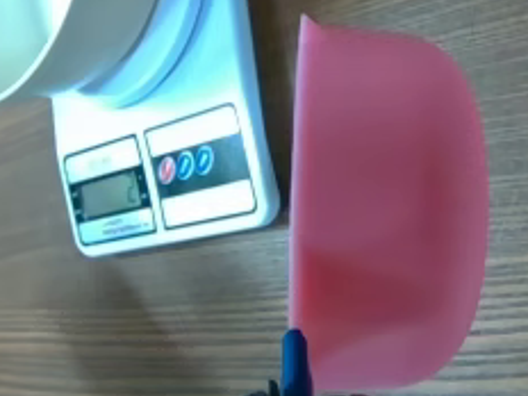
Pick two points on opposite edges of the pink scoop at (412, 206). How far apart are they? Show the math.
Physical size: about 3.3 cm
Edge pixels: (291, 205), (487, 208)
Size in the image = sqrt((487 - 291)^2 + (208 - 205)^2) = 196 px
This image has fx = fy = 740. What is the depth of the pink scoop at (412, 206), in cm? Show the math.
Distance from the camera = focal length * physical size / size in the image = 740 * 3.3 / 196 = 12.5 cm
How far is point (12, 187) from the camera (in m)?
0.514
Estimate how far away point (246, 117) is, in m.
0.358
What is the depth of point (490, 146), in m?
0.308
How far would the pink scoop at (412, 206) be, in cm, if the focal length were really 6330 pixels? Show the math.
Distance from the camera = focal length * physical size / size in the image = 6330 * 3.3 / 196 = 106.6 cm
